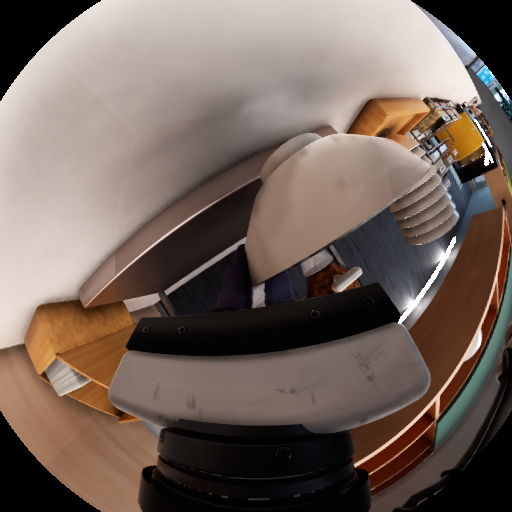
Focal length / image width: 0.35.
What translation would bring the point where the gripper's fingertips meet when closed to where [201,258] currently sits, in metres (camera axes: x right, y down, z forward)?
(-0.111, 0.009, 0.198)

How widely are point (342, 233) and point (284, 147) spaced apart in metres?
0.077

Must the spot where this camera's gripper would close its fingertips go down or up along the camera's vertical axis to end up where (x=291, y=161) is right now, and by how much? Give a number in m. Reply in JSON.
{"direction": "up", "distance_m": 0.044}

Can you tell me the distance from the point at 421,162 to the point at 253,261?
0.101 m

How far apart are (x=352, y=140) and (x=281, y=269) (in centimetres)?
6.9

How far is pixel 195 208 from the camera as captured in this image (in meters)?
0.169

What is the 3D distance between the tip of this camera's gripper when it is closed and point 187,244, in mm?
121

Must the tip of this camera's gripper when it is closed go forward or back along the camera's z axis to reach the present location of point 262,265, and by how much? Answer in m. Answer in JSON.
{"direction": "back", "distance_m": 0.069}

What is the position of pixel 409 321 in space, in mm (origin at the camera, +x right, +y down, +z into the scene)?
(2058, 878, 1681)

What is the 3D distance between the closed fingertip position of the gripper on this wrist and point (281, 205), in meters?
0.083

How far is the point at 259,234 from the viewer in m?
0.085

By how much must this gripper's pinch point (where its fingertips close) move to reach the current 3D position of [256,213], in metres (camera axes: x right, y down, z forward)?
(-0.002, -0.019, -0.059)

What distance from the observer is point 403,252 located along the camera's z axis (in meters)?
1.930

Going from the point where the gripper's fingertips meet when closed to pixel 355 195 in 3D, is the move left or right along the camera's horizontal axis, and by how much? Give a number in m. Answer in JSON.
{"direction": "right", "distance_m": 0.032}

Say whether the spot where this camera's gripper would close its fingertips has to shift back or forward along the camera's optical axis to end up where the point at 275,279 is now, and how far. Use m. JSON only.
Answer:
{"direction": "back", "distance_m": 0.055}

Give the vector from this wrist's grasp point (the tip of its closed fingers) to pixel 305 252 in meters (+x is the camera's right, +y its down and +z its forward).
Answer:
(0.016, 0.003, -0.090)

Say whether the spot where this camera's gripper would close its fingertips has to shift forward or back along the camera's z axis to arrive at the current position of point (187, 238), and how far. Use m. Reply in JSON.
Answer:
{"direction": "forward", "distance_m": 0.057}

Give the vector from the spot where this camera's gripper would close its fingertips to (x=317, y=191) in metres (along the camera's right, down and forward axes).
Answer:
(0.021, -0.020, -0.092)

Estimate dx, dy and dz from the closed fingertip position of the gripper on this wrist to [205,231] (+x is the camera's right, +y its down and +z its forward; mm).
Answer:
(-68, -28, 75)

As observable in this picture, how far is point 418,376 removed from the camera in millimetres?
25
